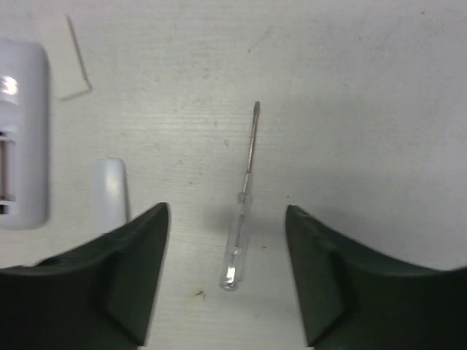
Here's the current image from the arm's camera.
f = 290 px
(1) How far ahead along the tool axis is the screwdriver at <238, 233> from the TCP?
Solution: 0.022 m.
